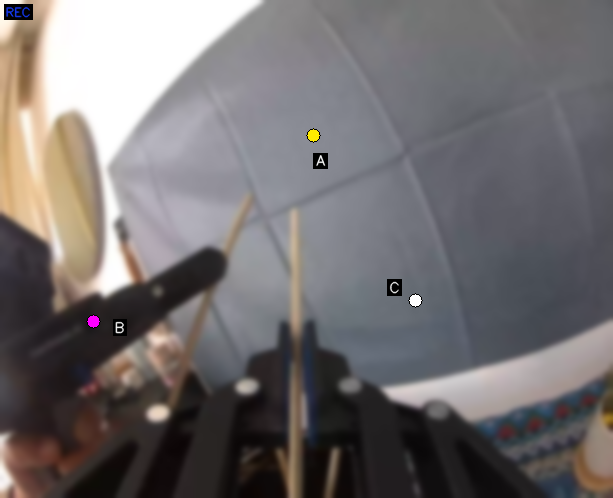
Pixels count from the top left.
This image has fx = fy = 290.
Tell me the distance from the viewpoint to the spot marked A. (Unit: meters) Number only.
0.342
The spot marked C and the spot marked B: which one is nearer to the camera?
spot marked B
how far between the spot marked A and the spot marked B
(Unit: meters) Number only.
0.323
